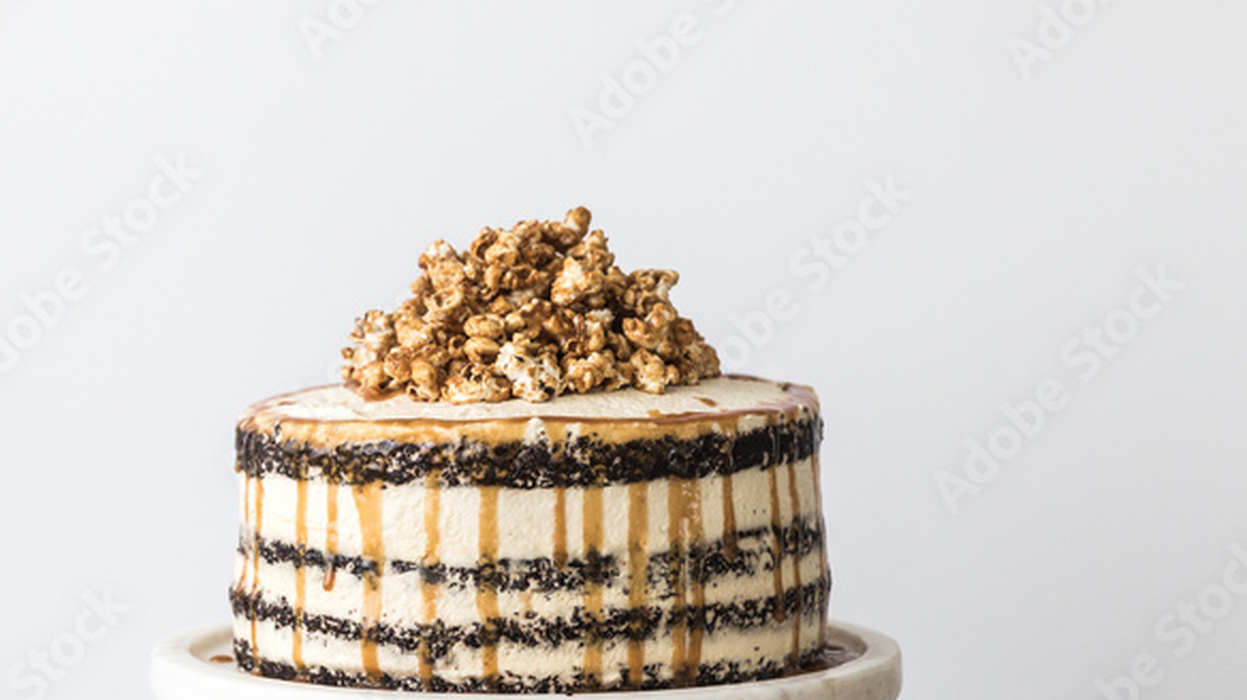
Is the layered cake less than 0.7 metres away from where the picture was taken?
Nope
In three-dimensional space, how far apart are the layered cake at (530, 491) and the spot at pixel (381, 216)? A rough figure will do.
About 0.4 metres
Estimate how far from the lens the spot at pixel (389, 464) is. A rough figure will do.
About 1.1 metres
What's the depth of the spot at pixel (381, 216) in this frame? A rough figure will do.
About 1.5 metres
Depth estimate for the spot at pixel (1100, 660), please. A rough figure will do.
About 1.5 metres
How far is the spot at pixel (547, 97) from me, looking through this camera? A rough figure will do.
About 1.5 metres
